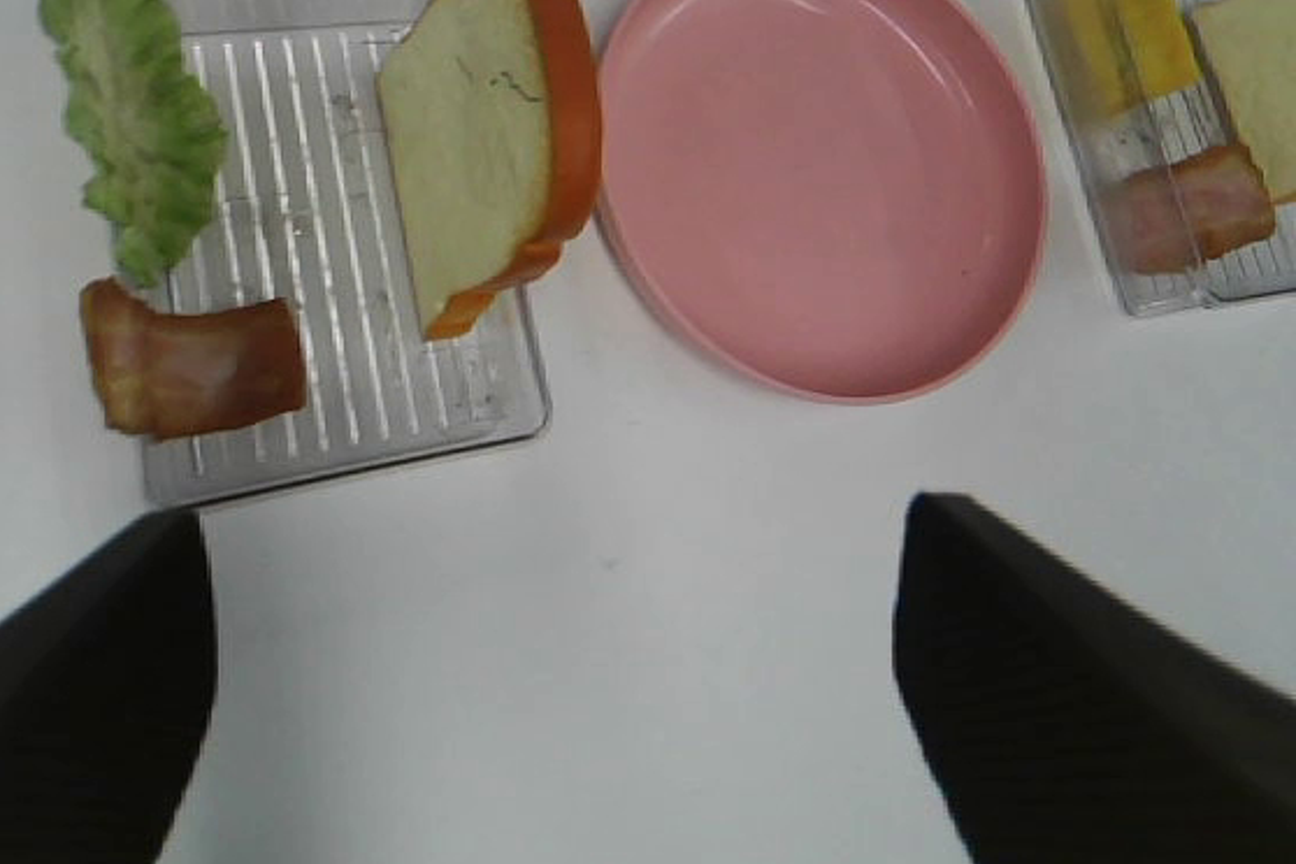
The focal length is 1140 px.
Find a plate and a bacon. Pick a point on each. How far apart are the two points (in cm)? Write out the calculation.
Plate: at (823, 205), depth ≈ 49.9 cm
Bacon: at (1227, 210), depth ≈ 47.2 cm
Offset in the image plane ≈ 15.7 cm
Depth offset = 49.9 − 47.2 = 2.7 cm
Total distance = √(offset in the image plane² + depth offset²) = √(15.7² + 2.7²) = 15.9 cm
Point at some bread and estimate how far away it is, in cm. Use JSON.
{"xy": [488, 94], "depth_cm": 35.9}
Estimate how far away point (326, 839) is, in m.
0.378
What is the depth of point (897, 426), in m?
0.485
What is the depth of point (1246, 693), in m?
0.081
